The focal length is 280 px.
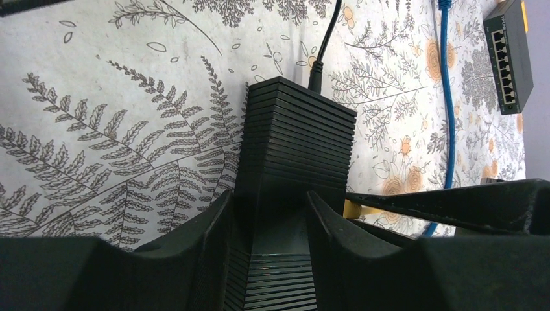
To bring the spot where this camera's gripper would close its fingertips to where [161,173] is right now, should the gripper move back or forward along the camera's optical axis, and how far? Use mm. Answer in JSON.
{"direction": "back", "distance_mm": 18}

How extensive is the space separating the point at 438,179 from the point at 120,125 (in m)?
0.32

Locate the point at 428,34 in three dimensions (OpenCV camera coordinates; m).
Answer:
(0.166, -0.136, 0.301)

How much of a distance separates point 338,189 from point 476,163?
1.082 ft

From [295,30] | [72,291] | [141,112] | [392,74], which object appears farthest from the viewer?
[392,74]

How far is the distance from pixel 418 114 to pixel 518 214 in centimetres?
20.0

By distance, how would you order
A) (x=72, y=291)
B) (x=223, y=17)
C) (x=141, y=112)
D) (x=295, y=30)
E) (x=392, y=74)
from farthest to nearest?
(x=392, y=74)
(x=295, y=30)
(x=223, y=17)
(x=141, y=112)
(x=72, y=291)

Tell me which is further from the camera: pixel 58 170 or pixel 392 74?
pixel 392 74

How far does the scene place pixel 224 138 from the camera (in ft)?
0.50

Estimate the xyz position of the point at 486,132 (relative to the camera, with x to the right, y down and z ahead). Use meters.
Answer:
(0.317, -0.039, 0.416)

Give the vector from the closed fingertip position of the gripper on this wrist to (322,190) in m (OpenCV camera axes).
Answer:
(0.028, -0.001, 0.009)

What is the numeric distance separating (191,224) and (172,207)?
1.73 inches

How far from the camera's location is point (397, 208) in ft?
0.54

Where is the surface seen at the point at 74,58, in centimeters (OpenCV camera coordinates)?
(-8.1, -4.0, 11.1)

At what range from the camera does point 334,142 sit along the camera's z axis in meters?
0.16

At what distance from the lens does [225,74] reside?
5.98 inches

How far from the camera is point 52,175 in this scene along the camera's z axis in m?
0.11

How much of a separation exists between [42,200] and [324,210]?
0.11 m

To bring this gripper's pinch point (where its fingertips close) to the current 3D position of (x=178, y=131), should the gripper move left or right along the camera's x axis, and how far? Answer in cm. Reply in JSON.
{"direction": "left", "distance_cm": 4.6}

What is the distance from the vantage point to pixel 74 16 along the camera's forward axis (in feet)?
0.36

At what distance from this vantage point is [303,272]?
0.498ft

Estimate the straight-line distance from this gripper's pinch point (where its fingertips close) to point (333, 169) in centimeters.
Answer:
4.0

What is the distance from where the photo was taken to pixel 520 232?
0.337 feet

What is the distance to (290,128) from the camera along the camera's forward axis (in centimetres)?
14.3

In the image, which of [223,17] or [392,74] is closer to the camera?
[223,17]

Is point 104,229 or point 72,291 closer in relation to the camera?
point 72,291

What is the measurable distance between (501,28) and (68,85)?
20.63 inches
